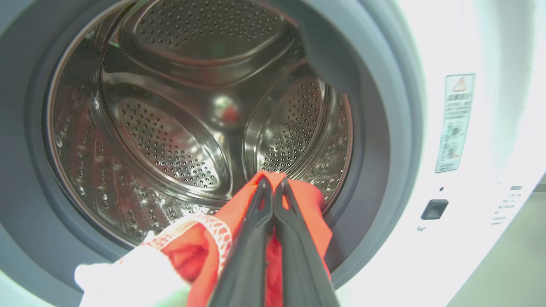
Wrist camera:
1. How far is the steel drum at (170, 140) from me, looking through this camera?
approximately 45.8 centimetres
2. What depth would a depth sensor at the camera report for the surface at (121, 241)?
approximately 23.6 centimetres
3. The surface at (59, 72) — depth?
approximately 14.8 centimetres
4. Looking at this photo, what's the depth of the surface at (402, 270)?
approximately 22.0 centimetres
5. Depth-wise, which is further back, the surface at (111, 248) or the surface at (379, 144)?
the surface at (111, 248)
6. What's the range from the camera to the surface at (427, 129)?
approximately 15.2 centimetres
